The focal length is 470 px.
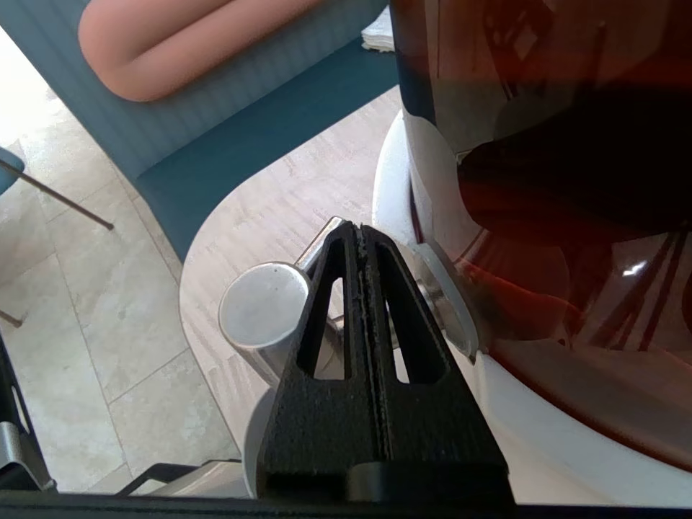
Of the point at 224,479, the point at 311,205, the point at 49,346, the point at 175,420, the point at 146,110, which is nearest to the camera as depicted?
the point at 311,205

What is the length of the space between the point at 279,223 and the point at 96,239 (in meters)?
1.500

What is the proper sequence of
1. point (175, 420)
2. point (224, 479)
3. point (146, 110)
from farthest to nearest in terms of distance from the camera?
point (175, 420)
point (146, 110)
point (224, 479)

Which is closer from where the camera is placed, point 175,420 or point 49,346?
point 175,420

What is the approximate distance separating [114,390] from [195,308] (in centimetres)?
106.4

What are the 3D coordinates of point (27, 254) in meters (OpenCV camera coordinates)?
(-1.258, -0.019, 1.745)

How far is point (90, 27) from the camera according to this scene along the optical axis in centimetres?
84.6

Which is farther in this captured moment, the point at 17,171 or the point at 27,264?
the point at 27,264

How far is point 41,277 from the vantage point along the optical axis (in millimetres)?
1652

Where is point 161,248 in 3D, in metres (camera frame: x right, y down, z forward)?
(-0.650, -0.039, 1.592)

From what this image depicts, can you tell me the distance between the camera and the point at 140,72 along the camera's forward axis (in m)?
0.941

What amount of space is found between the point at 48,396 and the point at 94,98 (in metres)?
0.933

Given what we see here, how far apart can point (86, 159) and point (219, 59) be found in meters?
1.335

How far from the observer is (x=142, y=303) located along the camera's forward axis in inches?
57.88

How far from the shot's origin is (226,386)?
1.288ft

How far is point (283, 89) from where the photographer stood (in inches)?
44.95

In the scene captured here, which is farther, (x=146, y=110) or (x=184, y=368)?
(x=184, y=368)

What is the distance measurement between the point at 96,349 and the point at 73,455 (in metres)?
0.322

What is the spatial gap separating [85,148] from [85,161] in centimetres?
9.7

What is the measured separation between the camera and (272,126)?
1063 millimetres

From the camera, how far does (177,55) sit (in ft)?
3.157

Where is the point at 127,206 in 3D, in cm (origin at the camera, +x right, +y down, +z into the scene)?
(-85.4, -20.7, 176.3)

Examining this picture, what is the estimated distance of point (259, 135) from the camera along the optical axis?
1.058 m
